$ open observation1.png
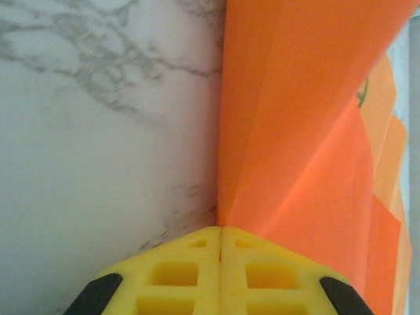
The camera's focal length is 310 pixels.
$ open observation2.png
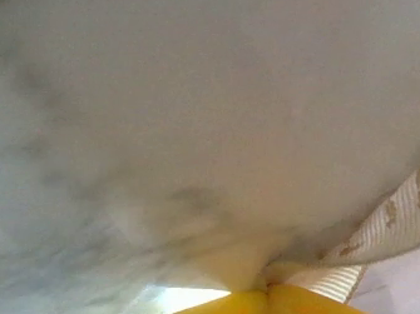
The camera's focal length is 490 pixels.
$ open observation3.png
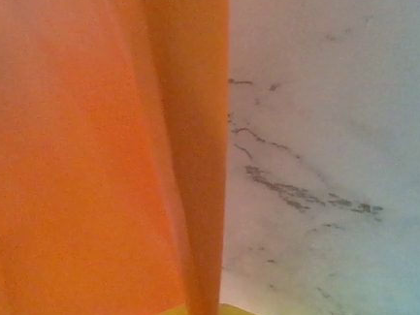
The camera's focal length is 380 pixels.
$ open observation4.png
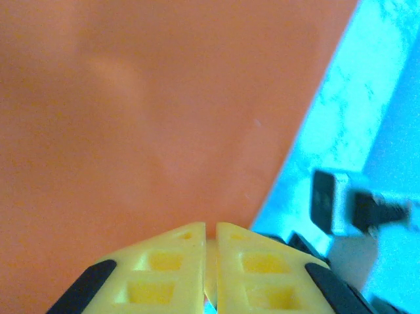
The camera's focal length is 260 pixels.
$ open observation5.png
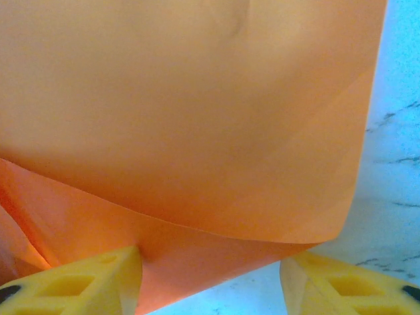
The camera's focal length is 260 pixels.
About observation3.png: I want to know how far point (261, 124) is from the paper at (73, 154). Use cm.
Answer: 6.5
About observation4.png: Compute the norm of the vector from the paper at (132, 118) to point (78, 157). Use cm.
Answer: 3.0
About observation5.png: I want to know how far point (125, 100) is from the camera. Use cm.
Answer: 8.9
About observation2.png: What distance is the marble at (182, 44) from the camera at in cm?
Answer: 4.8
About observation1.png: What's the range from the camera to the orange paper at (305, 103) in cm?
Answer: 10.4
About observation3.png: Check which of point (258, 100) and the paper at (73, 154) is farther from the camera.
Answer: paper at (73, 154)
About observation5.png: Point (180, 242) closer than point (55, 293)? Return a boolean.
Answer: false
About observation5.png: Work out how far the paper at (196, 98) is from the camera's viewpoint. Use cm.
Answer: 8.1
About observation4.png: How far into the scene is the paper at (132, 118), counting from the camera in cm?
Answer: 12.5
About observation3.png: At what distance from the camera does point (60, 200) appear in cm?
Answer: 12.8
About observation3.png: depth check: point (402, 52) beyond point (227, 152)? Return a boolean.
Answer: false
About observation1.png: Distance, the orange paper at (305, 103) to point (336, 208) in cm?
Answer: 10.7
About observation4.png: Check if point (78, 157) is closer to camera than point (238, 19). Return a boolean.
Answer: true
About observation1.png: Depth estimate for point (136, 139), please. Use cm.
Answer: 8.4
